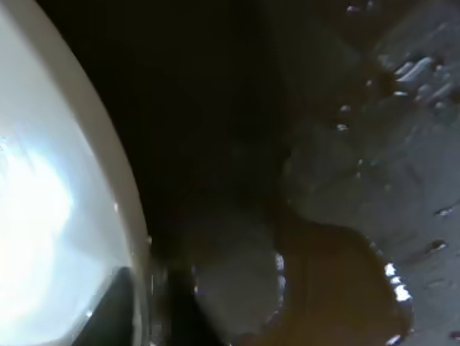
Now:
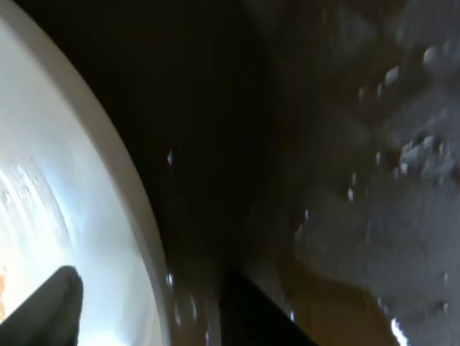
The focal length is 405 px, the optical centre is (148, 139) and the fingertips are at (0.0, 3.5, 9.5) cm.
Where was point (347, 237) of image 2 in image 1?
[338, 175]
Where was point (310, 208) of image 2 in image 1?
[297, 145]
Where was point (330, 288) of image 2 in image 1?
[320, 233]
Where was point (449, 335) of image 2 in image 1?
[446, 276]
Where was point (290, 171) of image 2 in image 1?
[274, 103]
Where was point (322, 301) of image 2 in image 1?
[313, 248]
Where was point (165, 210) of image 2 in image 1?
[146, 156]
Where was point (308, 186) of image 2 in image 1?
[295, 120]
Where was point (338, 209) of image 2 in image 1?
[327, 145]
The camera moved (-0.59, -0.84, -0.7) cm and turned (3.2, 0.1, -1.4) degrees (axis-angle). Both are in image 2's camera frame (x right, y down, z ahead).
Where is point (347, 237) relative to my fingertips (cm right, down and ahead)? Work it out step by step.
Match in image 1: (338, 175)
Lens distortion: small
With the camera's turn undone = (338, 175) rotated by (-3.2, -0.1, 1.4) degrees = (337, 203)
Parallax in y = 203 − 237 = -34 px
Pixels from centre = 203 − 139 = 64 px
Depth = (focal length × move down − pixels from centre × move ahead) ÷ parallax = (405 × (-0.84) − 64 × (-0.7)) ÷ (-34) = (-340.2 − (-44.8)) ÷ (-34) = -295.4 ÷ (-34) = 8.7 cm
Right of the camera = (x − centre x) × depth ÷ focal length = (347 − 148) × 8.7 ÷ 405 = 4.3 cm
Down from the camera = (y − centre y) × depth ÷ focal length = (237 − 139) × 8.7 ÷ 405 = 2.1 cm
Offset = (right, down, depth) − fingertips = (4.3, 2.1, 8.7) − (0.0, 3.5, 9.5) = (4.3, -1.4, -0.8) cm
Between the fingers? maybe
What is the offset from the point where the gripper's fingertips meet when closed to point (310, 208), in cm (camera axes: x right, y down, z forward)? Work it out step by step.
Match in image 1: (297, 145)
Lens distortion: small
With the camera's turn undone = (297, 145) rotated by (-3.2, -0.1, 1.4) degrees = (296, 171)
Parallax in y = 171 − 208 = -37 px
Pixels from centre = 171 − 139 = 32 px
Depth = (focal length × move down − pixels from centre × move ahead) ÷ parallax = (405 × (-0.84) − 32 × (-0.7)) ÷ (-37) = (-340.2 − (-22.4)) ÷ (-37) = -317.8 ÷ (-37) = 8.6 cm
Right of the camera = (x − centre x) × depth ÷ focal length = (310 − 148) × 8.6 ÷ 405 = 3.4 cm
Down from the camera = (y − centre y) × depth ÷ focal length = (208 − 139) × 8.6 ÷ 405 = 1.5 cm
Offset = (right, down, depth) − fingertips = (3.4, 1.5, 8.6) − (0.0, 3.5, 9.5) = (3.4, -2.0, -0.9) cm
Between the fingers? no
